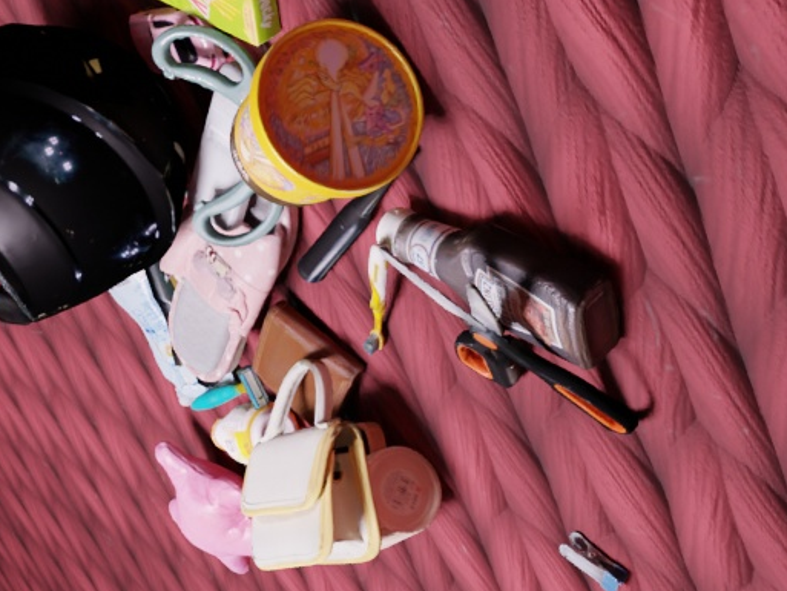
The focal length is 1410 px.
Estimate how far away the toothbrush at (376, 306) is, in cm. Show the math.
Edges: (381, 248), (376, 353)
Actual span across the view ≈ 8.1 cm
Span in pixels = sqrt((381 - 376)^2 + (353 - 248)^2) = 105 px
Distance from the camera = focal length * actual span / span in pixels = 1410 * 8.1 / 105 = 108.8 cm
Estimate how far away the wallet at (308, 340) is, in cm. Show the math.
Edges: (257, 329), (347, 400)
Actual span across the view ≈ 10.3 cm
Span in pixels = sqrt((347 - 257)^2 + (400 - 329)^2) = 115 px
Distance from the camera = focal length * actual span / span in pixels = 1410 * 10.3 / 115 = 126.3 cm
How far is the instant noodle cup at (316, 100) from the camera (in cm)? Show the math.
Edges: (235, 114), (425, 113)
Actual span across the view ≈ 13.1 cm
Span in pixels = sqrt((425 - 235)^2 + (114 - 113)^2) = 190 px
Distance from the camera = focal length * actual span / span in pixels = 1410 * 13.1 / 190 = 97.2 cm
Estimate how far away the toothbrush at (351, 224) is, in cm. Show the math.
Edges: (393, 178), (307, 282)
Actual span across the view ≈ 10.3 cm
Span in pixels = sqrt((393 - 307)^2 + (282 - 178)^2) = 135 px
Distance from the camera = focal length * actual span / span in pixels = 1410 * 10.3 / 135 = 107.6 cm
